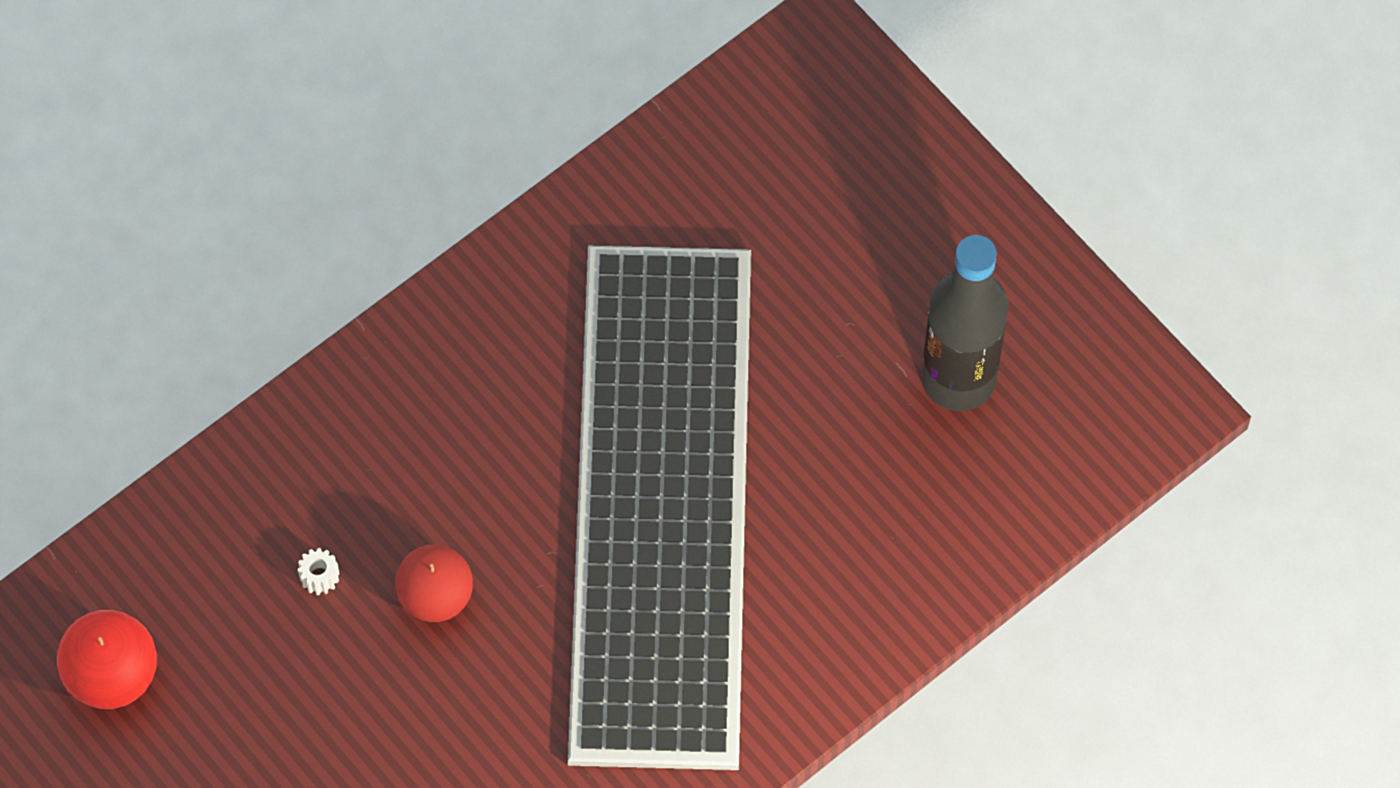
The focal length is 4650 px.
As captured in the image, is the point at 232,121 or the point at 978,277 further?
the point at 232,121

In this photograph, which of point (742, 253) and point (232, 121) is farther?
point (232, 121)

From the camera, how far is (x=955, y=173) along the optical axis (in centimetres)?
375.5

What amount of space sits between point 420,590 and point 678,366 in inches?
11.20

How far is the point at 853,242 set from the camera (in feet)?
12.239

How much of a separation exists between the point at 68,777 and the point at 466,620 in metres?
0.327

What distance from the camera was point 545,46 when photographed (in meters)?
4.476

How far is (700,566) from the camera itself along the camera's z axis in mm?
3605

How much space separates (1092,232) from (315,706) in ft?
3.720

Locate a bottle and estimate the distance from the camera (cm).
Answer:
(965, 329), 353.8 cm

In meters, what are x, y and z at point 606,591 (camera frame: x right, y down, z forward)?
(-0.072, 0.153, 3.593)

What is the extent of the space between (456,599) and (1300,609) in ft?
3.307

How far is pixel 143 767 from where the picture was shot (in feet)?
11.654

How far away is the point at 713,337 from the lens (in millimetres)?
3681

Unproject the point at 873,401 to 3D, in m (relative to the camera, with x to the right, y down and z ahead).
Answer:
(0.137, 0.006, 3.676)

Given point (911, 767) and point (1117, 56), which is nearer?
point (911, 767)

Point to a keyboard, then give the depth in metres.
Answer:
(661,509), 3.623 metres

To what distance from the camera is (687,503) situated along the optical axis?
3625 millimetres

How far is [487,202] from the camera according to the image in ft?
14.467
